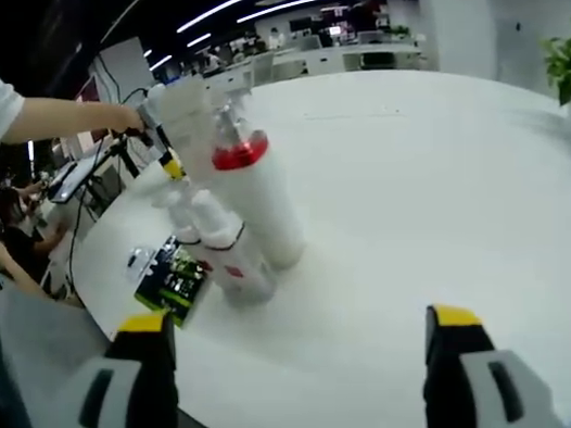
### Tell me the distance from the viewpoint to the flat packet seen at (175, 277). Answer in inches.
9.8

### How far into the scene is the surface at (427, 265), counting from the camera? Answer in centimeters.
17.6

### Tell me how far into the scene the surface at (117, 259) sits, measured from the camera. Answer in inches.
12.7

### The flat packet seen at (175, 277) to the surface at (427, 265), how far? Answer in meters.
0.276

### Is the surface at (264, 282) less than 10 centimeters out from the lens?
No.

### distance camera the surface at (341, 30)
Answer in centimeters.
334.2

